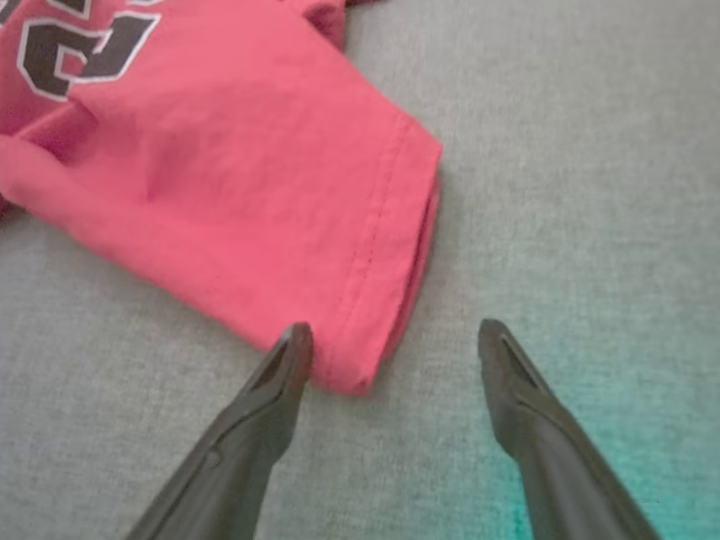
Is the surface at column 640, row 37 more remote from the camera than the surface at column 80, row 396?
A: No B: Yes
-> B: Yes
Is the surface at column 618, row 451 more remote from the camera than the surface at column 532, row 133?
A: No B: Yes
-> A: No
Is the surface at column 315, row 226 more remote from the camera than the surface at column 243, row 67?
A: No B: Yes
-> A: No
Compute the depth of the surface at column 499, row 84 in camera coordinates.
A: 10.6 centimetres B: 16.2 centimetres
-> B: 16.2 centimetres
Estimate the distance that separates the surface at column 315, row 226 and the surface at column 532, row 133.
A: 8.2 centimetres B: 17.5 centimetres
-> A: 8.2 centimetres
